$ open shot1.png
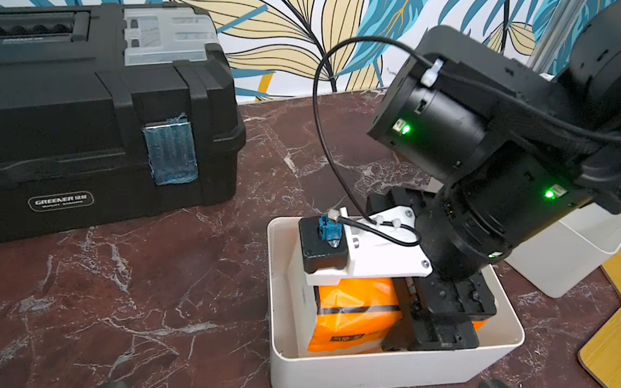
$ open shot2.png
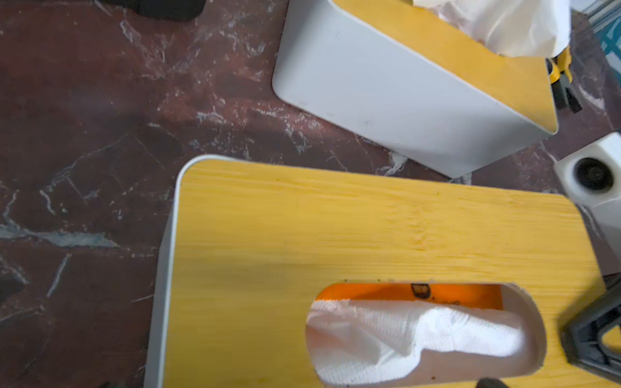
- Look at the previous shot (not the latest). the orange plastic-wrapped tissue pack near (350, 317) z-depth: 281 millimeters
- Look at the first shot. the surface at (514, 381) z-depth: 378 millimeters
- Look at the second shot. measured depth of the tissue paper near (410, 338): 147 millimeters
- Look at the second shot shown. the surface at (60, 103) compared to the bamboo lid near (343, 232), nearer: the bamboo lid near (343, 232)
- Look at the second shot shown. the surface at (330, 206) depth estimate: 152 millimeters
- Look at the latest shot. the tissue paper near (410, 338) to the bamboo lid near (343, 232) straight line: 47 millimeters
